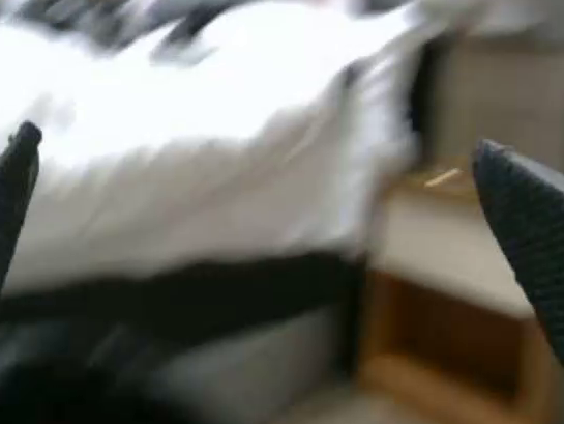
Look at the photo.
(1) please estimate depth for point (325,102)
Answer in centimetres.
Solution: Somewhere near 107.4 cm.
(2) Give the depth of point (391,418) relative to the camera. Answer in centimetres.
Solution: About 128.5 cm from the camera.
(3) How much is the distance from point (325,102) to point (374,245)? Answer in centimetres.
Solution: It comes to 35.8 cm.
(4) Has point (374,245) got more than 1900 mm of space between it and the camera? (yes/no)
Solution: No.
